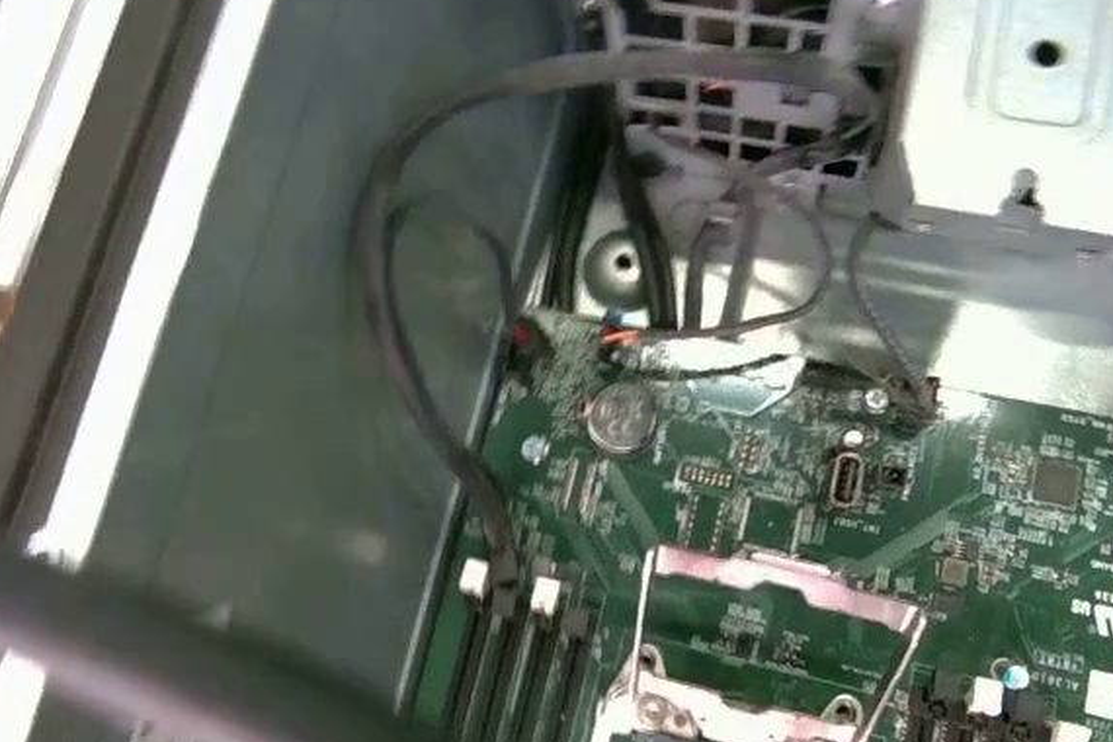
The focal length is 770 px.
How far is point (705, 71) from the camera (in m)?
0.155
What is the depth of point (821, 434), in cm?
22.3
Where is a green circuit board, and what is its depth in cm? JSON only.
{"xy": [1061, 545], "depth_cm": 21.0}
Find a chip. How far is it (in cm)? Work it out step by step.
Location: (1057, 479)
Edges: (1033, 478), (1081, 487)
Apparent size = √((1081 - 1033)² + (487 - 478)²) = 49 px
Real size ≈ 1.3 cm
Depth = focal length × real size / apparent size = 770 × 1.3 / 49 = 20.4 cm
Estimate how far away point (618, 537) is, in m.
0.225
